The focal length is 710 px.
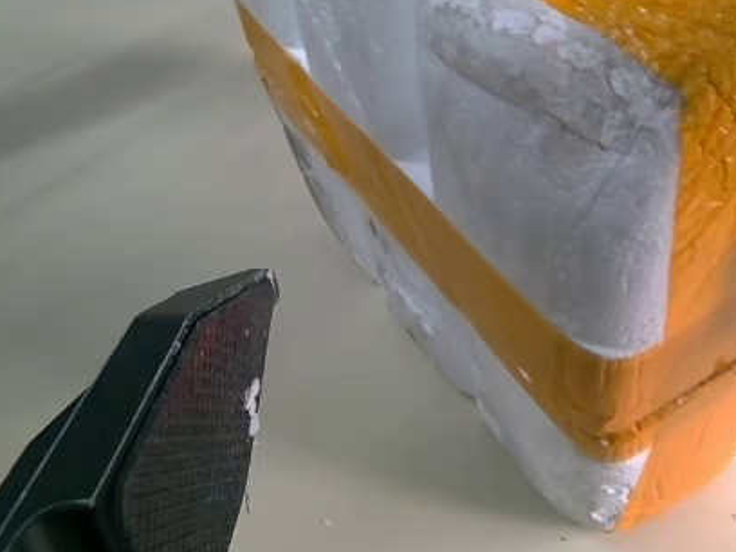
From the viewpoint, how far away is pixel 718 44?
0.09 metres

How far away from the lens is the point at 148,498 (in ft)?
0.21

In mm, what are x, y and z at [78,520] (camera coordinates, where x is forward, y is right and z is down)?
(60, -23, 20)

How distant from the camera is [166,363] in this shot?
7.2cm

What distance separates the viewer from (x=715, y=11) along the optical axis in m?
0.09

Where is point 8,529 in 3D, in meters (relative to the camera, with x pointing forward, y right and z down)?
(0.059, -0.028, 0.020)

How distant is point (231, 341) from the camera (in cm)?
8.6

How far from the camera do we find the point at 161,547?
0.222 ft

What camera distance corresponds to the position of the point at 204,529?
0.08 meters

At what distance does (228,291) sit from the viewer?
0.09m

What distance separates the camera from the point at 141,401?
0.07m

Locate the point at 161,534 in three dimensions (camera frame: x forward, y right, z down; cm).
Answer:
(6.8, -1.9, 2.4)
